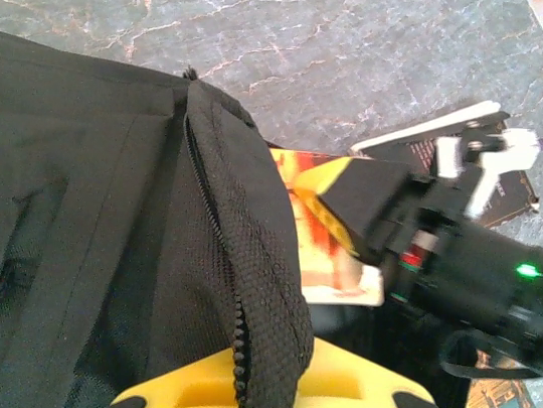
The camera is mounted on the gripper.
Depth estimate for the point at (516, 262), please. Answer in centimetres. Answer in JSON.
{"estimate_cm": 18.7}

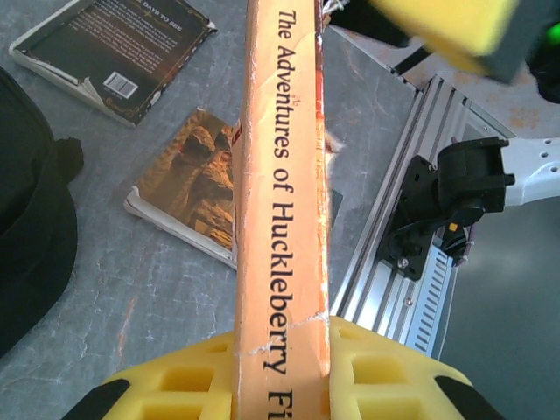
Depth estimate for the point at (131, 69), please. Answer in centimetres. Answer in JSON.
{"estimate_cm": 40.9}

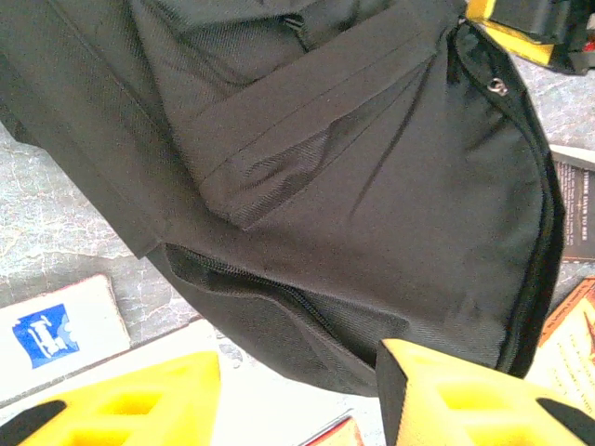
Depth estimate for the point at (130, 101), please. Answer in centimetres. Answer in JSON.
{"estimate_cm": 18.2}

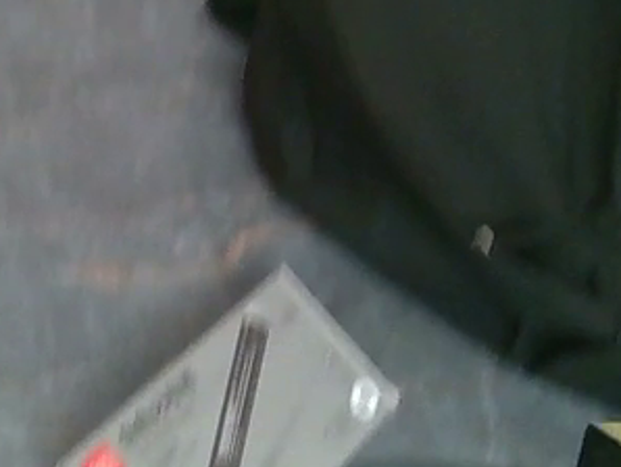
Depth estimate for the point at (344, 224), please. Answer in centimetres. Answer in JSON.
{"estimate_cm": 45.0}

